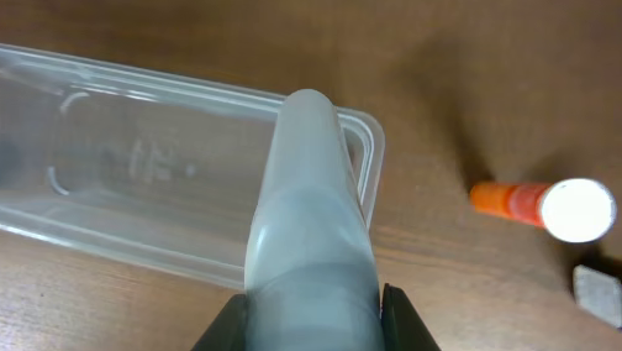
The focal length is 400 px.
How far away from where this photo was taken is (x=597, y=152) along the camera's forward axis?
356 millimetres

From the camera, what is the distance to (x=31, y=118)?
1.271 feet

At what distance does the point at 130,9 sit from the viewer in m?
0.38

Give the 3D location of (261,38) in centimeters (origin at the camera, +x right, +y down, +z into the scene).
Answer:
(-4.7, -12.9, 37.4)

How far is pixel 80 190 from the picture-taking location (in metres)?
0.38

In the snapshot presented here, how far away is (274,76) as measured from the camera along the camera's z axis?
373 millimetres

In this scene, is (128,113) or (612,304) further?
(128,113)

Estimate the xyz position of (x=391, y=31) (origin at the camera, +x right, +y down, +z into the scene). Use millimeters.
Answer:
(74, -132, 367)

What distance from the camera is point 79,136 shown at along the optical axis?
38.4 centimetres

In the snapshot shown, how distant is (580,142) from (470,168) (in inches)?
3.79

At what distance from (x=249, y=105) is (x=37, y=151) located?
8.70 inches

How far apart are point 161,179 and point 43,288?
16.5cm

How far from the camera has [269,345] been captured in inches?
3.13

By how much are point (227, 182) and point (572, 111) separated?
31.4 centimetres

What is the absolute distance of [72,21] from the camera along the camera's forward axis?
38.5 centimetres

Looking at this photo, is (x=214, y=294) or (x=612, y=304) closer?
(x=612, y=304)

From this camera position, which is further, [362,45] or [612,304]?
[362,45]

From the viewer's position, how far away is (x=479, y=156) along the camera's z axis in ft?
1.19

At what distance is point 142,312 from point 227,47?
0.27 meters

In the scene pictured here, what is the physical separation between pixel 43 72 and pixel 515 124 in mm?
409

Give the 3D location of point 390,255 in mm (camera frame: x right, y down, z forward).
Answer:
(71, 72, 366)
